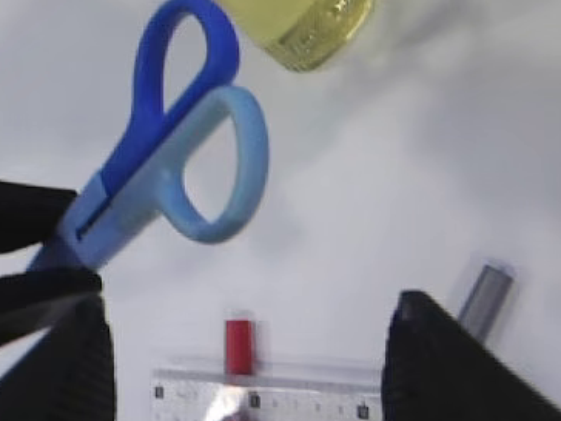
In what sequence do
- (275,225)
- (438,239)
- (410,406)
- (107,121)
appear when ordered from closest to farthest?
(410,406), (438,239), (275,225), (107,121)

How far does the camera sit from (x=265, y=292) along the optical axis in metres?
0.366

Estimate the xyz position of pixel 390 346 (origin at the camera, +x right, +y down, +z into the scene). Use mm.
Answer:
(16, 20, 116)

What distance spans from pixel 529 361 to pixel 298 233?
0.115 metres

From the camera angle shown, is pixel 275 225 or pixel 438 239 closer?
pixel 438 239

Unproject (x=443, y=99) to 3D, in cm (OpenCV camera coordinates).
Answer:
(7.4, -5.0, 34.4)

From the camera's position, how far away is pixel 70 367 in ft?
0.311

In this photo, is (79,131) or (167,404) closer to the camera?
(167,404)

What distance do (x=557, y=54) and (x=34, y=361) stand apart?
287mm

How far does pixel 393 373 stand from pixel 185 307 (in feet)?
0.910

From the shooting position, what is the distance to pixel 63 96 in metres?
0.441

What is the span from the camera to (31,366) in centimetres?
9.5

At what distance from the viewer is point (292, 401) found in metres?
0.351

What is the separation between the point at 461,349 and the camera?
100mm

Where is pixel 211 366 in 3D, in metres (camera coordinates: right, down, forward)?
(-0.033, 0.075, 0.372)

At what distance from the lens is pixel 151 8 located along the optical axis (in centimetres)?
42.3

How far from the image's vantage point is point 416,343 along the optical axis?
0.102m

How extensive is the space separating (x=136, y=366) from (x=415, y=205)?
6.47 inches

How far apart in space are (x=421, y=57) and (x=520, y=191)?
7.7cm

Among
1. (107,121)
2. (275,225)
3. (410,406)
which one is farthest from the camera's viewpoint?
(107,121)

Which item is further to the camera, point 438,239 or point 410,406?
point 438,239

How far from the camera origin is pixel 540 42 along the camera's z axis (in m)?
0.330
